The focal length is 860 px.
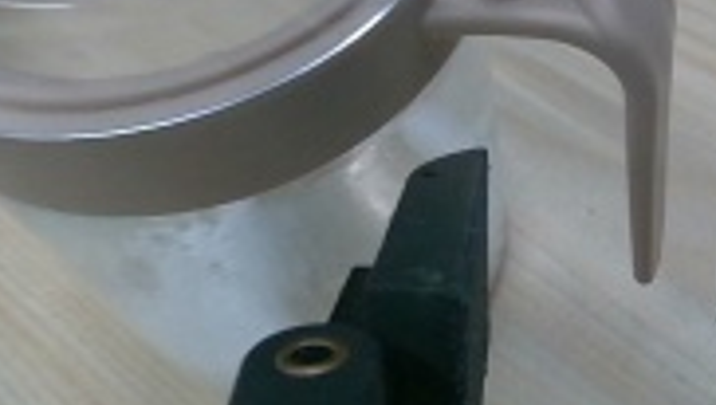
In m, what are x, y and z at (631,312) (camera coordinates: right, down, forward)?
(0.055, 0.022, 0.167)

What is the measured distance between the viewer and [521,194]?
7.35 inches

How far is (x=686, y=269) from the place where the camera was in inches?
6.65

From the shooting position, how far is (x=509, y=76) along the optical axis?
0.20 meters

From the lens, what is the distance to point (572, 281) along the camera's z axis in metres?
0.17

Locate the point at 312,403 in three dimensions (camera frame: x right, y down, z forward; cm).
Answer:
(-0.3, 1.5, 6.7)

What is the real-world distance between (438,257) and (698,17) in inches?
6.16

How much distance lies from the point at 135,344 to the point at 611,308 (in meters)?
0.10

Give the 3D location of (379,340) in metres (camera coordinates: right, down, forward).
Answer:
(0.002, 0.012, 0.074)

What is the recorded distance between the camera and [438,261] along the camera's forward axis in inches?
3.09

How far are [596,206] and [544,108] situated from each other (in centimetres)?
3.0

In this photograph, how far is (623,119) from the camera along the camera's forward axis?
0.629 feet

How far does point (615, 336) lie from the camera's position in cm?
16.5

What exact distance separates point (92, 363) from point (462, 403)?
0.13m

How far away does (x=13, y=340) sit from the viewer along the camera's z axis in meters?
0.19

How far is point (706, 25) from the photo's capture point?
20.2cm

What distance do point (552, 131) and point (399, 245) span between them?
121 mm
